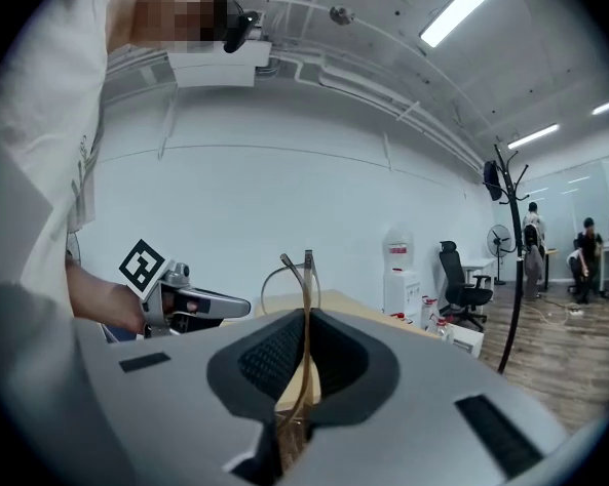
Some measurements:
Any idea how far pixel (299, 208) is from pixel (419, 300)?
[A] 2.95 m
[B] 1.56 m
[C] 5.60 m
[D] 0.82 m
B

Estimate the distance from the camera to pixel (249, 215).
[A] 1.28 m
[B] 0.87 m
A

How far do you reckon pixel (280, 277) is from pixel (249, 215)?
[A] 0.59 m
[B] 1.15 m
A

Estimate depth: pixel (279, 283).
[A] 2.67 m
[B] 1.29 m
B

